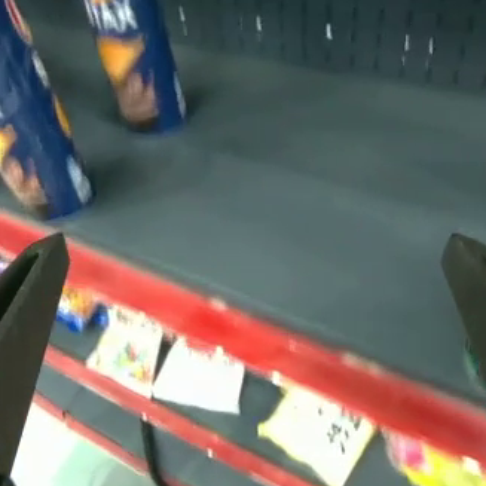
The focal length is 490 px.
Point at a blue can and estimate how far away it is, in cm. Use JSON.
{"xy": [125, 31], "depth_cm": 38.4}
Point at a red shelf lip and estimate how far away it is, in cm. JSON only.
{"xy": [400, 403], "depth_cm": 32.0}
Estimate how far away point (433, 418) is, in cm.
31.2
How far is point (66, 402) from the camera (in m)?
1.168
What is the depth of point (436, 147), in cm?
42.1
